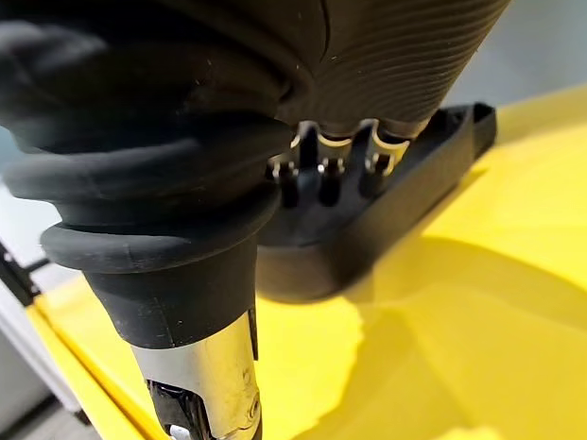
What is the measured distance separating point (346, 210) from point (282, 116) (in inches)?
4.28

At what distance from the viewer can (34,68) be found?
0.132ft

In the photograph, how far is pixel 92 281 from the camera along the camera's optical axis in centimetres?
5.9

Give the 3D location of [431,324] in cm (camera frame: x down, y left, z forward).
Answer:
(5.3, -7.0, 14.4)

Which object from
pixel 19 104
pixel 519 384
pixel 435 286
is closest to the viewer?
pixel 19 104

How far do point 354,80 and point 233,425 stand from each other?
10.1 cm

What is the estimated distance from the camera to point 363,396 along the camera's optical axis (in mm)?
125

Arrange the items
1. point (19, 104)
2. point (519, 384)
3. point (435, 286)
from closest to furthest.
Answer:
point (19, 104) < point (519, 384) < point (435, 286)

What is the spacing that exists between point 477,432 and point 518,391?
0.92 inches

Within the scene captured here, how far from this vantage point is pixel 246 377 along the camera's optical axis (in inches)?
3.12

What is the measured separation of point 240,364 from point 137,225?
0.156ft

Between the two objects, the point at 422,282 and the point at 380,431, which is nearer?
the point at 380,431

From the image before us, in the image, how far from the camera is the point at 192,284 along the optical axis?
2.39 inches

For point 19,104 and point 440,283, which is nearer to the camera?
point 19,104

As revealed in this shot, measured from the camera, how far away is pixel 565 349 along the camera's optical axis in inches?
4.40

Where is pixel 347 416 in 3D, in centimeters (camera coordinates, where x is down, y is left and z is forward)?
(8.5, -2.3, 11.9)

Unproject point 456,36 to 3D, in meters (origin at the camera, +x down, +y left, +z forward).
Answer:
(-0.040, -0.035, 0.064)

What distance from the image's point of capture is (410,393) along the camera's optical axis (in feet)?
0.40

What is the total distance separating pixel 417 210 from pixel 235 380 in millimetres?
171

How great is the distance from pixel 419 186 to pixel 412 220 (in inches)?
0.94

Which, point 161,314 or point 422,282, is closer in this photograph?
point 161,314

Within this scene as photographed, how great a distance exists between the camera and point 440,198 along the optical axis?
0.720 feet

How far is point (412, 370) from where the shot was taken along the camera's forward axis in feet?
0.42
